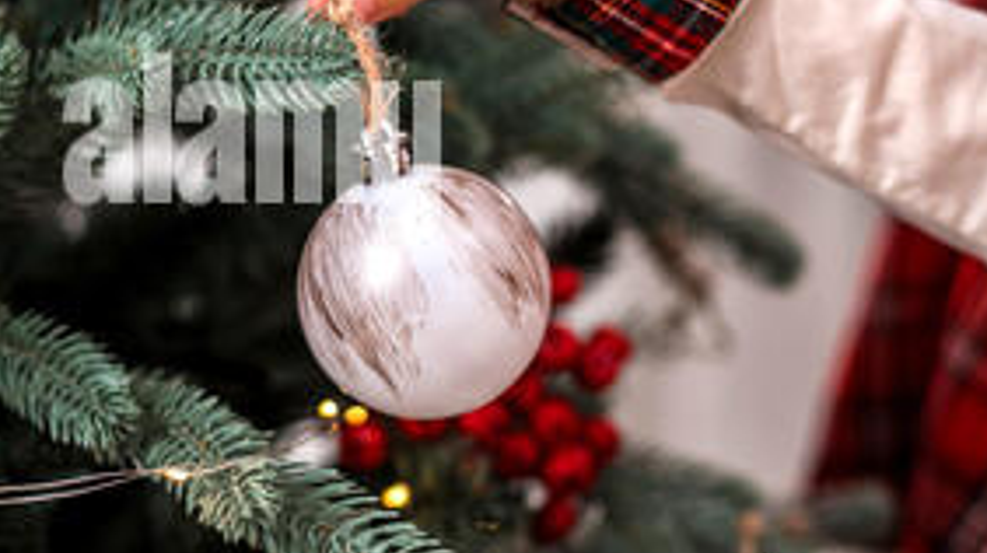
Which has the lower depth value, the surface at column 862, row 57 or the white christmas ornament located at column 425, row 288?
the white christmas ornament located at column 425, row 288
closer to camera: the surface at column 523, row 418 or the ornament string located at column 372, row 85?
the ornament string located at column 372, row 85
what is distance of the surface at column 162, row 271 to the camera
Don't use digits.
seven hundred thirty-four millimetres
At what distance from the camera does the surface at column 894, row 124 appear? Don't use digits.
six hundred fifty-eight millimetres
